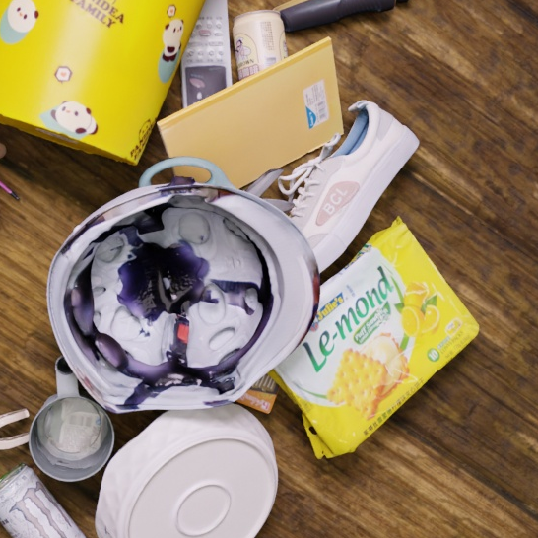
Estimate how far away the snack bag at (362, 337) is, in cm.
99.6
